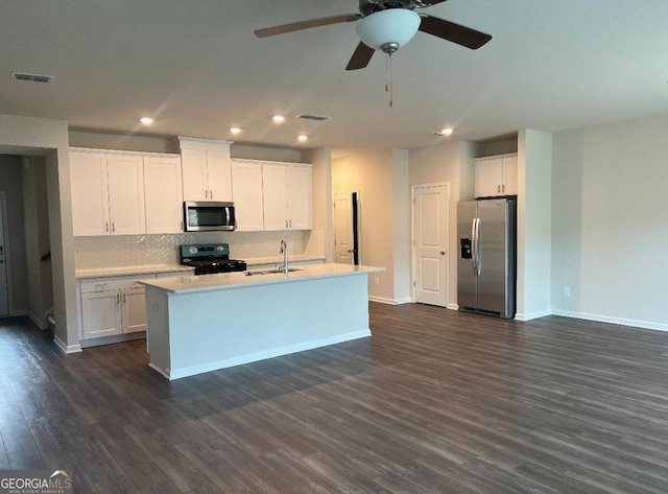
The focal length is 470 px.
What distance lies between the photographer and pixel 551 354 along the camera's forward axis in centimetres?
486

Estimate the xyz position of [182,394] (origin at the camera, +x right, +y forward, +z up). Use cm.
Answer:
(-128, 396, -124)

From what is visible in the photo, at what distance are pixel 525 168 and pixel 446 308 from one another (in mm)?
2466

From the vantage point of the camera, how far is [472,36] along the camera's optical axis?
238 centimetres

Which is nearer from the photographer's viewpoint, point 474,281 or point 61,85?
point 61,85

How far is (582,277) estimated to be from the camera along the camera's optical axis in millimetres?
6449

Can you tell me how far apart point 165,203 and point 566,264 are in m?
5.56

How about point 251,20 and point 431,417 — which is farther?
point 431,417

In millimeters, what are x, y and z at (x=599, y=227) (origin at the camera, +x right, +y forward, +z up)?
(3504, 6219, 262)

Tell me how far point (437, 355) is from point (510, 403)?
53.2 inches

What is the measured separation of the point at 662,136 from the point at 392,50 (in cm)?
496

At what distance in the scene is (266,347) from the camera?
4953 millimetres

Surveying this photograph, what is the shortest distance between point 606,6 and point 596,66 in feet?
3.80

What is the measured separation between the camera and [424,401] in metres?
3.67

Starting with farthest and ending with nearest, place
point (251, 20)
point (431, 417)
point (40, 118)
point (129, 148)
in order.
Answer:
point (129, 148), point (40, 118), point (431, 417), point (251, 20)

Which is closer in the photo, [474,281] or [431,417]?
[431,417]

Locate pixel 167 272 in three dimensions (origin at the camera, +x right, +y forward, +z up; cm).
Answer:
(-213, 604, -32)

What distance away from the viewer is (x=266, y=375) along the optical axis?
440 cm

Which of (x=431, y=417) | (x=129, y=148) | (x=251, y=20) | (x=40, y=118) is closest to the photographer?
(x=251, y=20)

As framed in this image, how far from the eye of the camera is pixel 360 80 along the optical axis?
13.0 feet

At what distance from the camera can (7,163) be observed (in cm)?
755

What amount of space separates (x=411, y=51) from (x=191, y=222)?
4.08 meters

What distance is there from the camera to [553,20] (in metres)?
2.85
